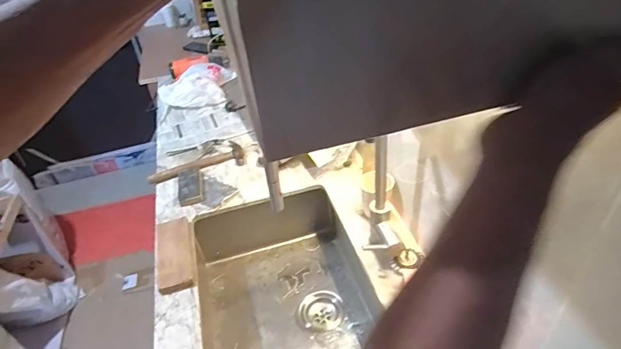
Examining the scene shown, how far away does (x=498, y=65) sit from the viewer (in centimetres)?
26.1

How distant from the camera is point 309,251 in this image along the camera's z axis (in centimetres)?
128.6

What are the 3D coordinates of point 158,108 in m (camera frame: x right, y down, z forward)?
(-0.566, -0.247, 1.553)

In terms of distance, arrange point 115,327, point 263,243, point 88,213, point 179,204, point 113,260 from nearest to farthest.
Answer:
point 179,204 < point 263,243 < point 115,327 < point 113,260 < point 88,213

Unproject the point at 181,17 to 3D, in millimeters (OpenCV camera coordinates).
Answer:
(-704, -854, 2267)

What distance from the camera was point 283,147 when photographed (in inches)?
10.20

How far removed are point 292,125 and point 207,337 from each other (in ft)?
3.295

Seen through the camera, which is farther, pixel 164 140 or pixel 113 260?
pixel 113 260

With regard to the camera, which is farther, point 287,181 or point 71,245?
point 71,245

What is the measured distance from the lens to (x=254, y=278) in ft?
4.052

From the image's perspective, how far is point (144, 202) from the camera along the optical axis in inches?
102.57

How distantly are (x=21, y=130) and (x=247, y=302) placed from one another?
995mm

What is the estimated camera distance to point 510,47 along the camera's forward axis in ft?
0.843

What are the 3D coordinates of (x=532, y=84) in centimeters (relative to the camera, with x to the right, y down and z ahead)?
(14.2, -5.8, 26.7)

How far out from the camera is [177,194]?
3.929ft

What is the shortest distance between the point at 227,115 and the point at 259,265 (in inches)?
22.27

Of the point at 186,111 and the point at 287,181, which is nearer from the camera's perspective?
the point at 287,181

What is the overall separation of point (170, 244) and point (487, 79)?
92.7 cm

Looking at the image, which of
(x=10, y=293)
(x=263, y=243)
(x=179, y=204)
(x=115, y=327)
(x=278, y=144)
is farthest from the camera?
(x=115, y=327)

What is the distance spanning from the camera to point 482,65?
25.9 centimetres

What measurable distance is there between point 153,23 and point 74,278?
1.422 m

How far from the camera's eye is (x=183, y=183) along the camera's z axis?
1.217 m

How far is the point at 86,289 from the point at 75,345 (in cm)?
29.7
